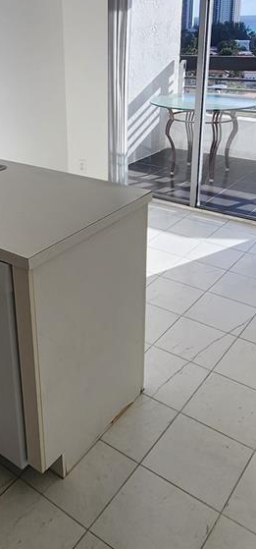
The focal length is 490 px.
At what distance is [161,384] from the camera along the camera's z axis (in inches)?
92.0

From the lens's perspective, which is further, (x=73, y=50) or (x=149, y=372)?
(x=73, y=50)

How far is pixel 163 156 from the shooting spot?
4.35 metres

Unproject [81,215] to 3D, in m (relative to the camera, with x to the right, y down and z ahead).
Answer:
(-0.15, -0.20, 1.60)

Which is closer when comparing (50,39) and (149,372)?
(149,372)

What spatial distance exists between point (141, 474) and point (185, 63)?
289 centimetres

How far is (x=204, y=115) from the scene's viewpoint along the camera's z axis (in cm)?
372

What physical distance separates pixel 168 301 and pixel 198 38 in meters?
1.94

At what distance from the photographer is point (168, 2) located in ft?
11.7

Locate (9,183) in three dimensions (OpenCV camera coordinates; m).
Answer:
(-0.47, -0.37, 1.91)

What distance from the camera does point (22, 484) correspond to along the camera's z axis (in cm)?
185

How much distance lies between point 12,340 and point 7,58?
2.60 meters

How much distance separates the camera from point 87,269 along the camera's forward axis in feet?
5.28

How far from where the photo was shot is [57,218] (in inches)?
62.0

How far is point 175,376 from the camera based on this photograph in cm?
238

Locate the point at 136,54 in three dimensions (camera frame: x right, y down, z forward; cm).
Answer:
(8, -184, 392)

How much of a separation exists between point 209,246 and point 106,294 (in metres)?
1.95

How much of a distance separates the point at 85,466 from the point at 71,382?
1.30 ft

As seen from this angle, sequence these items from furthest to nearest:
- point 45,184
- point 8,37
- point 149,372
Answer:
1. point 8,37
2. point 149,372
3. point 45,184

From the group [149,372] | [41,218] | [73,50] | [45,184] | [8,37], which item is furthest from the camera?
[73,50]

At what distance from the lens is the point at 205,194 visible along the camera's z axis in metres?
4.09

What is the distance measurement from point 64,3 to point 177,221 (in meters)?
2.00
